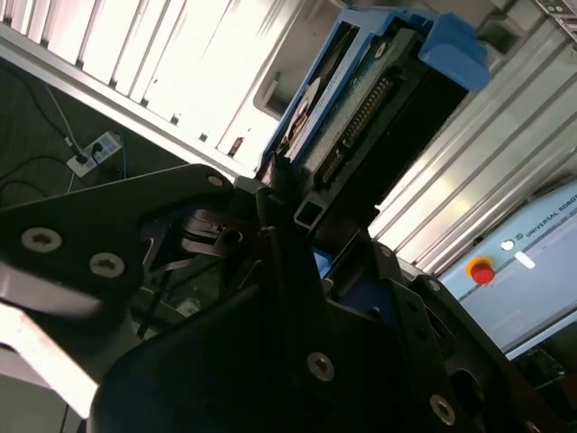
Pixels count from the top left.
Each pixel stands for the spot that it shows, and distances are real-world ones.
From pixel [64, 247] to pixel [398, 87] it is 4 inches.
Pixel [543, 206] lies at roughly 18 inches from the camera.
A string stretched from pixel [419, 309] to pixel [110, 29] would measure 17 inches.
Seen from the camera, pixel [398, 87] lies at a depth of 4 inches.
